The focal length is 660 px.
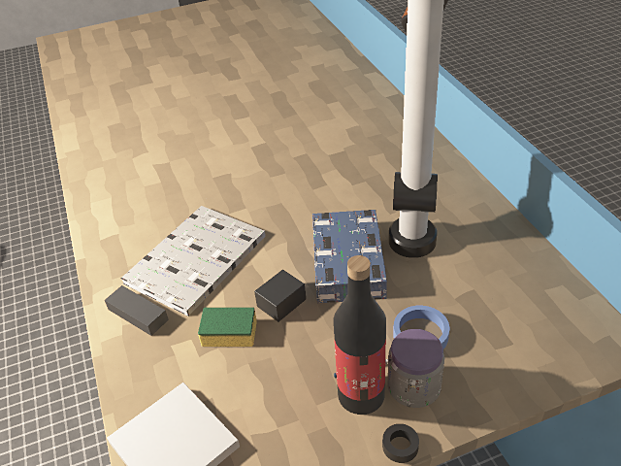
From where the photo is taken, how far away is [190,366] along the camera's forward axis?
1.129 meters

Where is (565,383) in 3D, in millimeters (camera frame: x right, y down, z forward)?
(409, 242, 1057)

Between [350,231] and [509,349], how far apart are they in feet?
1.206

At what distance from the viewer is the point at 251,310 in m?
1.165

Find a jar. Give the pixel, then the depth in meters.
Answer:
[415,368], 0.976 meters

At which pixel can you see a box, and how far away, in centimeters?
(280, 295), 117.7 centimeters

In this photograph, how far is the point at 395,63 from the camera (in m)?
1.723

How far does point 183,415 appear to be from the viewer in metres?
1.036

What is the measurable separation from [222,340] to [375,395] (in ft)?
0.955

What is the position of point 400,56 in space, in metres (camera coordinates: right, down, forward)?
(0.230, -0.451, 1.684)

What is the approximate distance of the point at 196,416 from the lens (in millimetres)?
1033

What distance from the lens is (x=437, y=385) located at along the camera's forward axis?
1016mm

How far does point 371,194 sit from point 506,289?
14.70 inches

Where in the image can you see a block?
[137, 310]

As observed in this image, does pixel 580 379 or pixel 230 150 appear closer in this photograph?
pixel 580 379

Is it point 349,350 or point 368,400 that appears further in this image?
point 368,400

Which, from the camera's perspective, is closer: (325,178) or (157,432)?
(157,432)

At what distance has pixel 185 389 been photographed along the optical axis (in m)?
1.070

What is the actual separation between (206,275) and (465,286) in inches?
19.33

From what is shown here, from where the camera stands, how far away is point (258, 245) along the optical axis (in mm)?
1342
